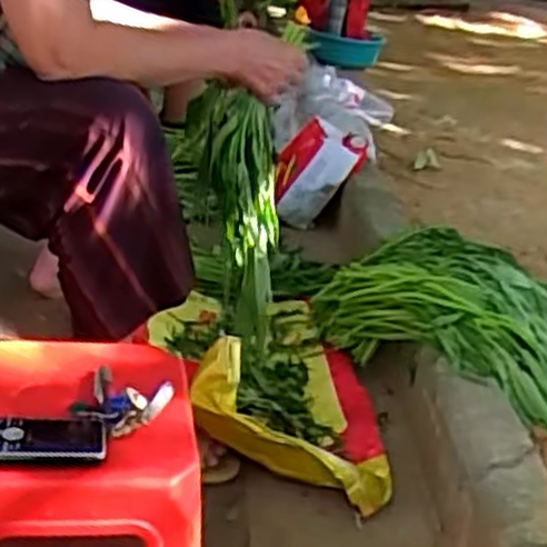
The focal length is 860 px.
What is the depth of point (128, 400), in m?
0.81
